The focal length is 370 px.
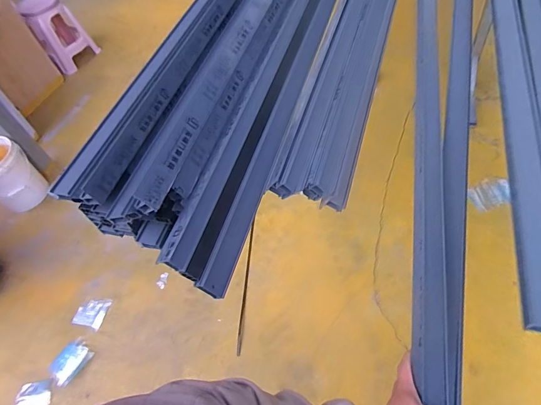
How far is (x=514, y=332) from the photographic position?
1.354m

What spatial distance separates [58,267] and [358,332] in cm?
152.7

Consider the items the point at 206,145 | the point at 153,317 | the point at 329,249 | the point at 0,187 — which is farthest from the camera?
the point at 0,187

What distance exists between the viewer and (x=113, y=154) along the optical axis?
63.8 centimetres

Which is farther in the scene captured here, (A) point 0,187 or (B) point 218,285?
(A) point 0,187

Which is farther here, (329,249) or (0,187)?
(0,187)

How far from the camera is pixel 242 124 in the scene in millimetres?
710

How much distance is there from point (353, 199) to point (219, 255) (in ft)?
4.815

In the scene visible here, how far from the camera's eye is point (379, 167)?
205.2 centimetres

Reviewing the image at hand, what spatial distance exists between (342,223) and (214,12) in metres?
1.249

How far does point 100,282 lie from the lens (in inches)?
73.58

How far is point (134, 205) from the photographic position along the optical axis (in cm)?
57.4

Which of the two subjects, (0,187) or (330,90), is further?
(0,187)

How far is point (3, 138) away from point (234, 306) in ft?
5.469

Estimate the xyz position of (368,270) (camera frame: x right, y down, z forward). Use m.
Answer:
(0.447, 0.310, 1.708)

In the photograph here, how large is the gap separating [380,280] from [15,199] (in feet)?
6.643

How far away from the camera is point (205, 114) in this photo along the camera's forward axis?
2.211ft

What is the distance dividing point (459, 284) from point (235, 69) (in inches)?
22.52

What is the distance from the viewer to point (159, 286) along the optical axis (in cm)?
177.1

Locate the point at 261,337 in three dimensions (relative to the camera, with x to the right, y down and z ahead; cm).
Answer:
(-3.9, 57.8, 159.5)

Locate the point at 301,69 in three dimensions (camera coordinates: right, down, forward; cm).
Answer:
(7.3, -31.3, 88.2)

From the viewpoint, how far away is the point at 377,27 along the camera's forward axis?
903 millimetres

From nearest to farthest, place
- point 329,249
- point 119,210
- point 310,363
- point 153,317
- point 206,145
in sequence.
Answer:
point 119,210, point 206,145, point 310,363, point 153,317, point 329,249
